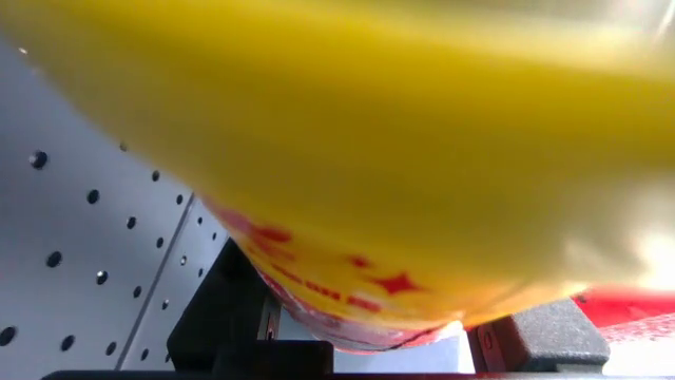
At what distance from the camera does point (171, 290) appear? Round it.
approximately 18 centimeters
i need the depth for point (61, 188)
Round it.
approximately 12 centimeters
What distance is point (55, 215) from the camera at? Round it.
approximately 12 centimeters
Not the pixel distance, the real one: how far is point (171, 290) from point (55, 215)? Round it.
approximately 8 centimeters
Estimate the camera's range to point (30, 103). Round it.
approximately 10 centimeters
